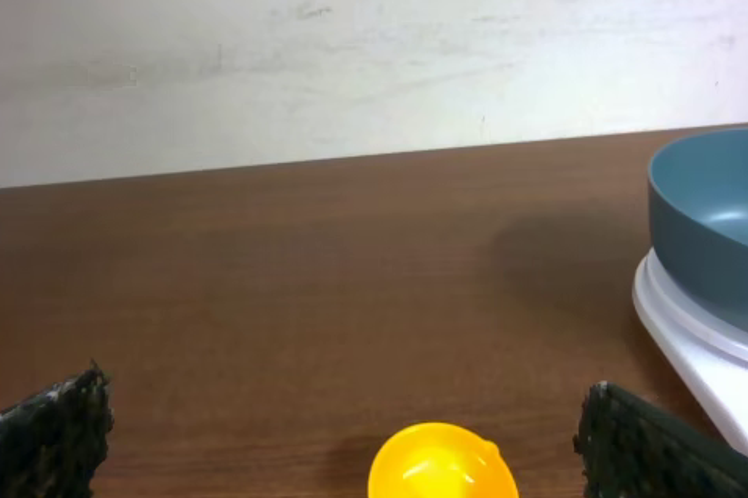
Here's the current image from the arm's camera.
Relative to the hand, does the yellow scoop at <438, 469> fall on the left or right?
Right, as far as I can tell.

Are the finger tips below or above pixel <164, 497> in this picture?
In the picture, the finger tips are above pixel <164, 497>.

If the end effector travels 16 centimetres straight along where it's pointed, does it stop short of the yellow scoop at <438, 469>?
no

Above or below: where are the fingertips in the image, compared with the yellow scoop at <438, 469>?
In the image, the fingertips are above the yellow scoop at <438, 469>.

